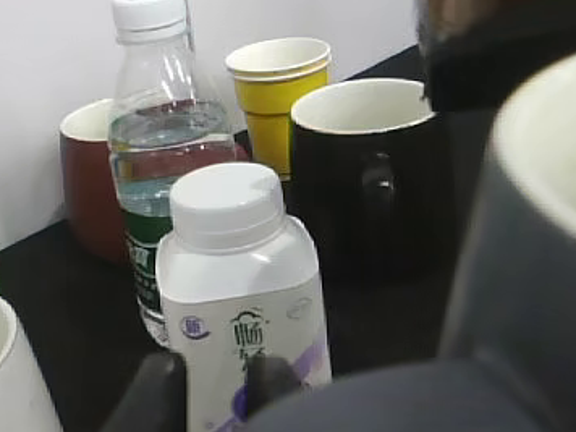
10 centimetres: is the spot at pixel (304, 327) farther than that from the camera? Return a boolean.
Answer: true
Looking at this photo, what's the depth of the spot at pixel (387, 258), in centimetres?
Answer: 43.2 centimetres
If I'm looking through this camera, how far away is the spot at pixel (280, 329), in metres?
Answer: 0.279 metres
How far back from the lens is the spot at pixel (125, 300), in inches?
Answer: 17.6 inches
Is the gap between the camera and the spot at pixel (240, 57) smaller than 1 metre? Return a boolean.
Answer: true
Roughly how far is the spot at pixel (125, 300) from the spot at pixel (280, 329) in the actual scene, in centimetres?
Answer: 19.1 centimetres
